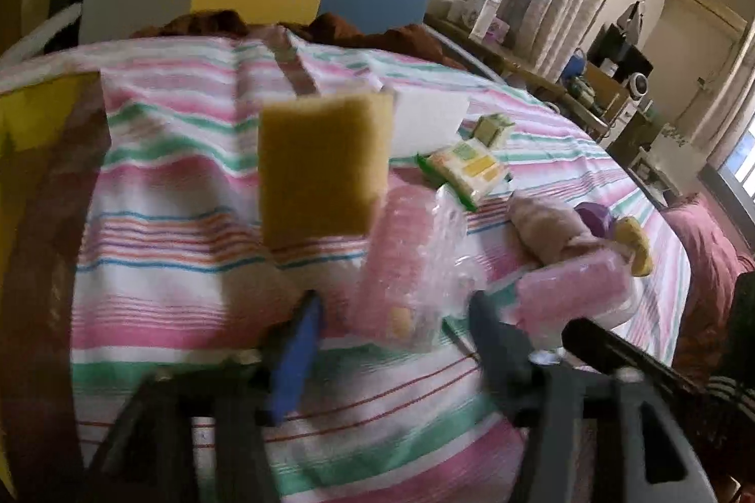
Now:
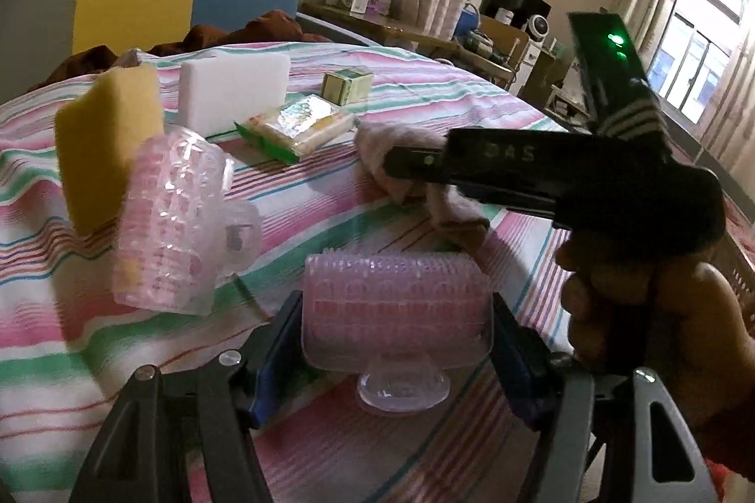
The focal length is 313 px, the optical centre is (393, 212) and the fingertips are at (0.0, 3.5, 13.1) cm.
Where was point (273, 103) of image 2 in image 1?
[447, 141]
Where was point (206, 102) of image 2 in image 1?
[401, 130]
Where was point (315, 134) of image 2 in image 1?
[486, 185]
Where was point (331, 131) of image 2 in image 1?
[494, 182]
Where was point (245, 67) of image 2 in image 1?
[438, 103]
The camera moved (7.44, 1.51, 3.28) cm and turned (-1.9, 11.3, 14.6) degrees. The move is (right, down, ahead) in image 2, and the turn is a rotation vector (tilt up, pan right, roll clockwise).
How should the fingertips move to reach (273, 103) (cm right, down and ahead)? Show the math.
In image 1: (447, 141)
Lens distortion: too large to triangulate
Depth ≈ 23.3 cm
Right of the camera ≈ -9.9 cm
Down from the camera ≈ -9.0 cm
From the fingertips = (right, down, depth) − fingertips = (-9.9, -9.0, 23.3) − (0.0, 3.5, 13.1) = (-9.9, -12.5, 10.2) cm
Would closing now pinch that exact spot? no
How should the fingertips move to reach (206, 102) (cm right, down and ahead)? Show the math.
In image 1: (401, 130)
Lens distortion: too large to triangulate
Depth ≈ 17.6 cm
Right of the camera ≈ -12.8 cm
Down from the camera ≈ -7.5 cm
From the fingertips = (right, down, depth) − fingertips = (-12.8, -7.5, 17.6) − (0.0, 3.5, 13.1) = (-12.8, -11.0, 4.5) cm
Would closing now pinch that exact spot? no
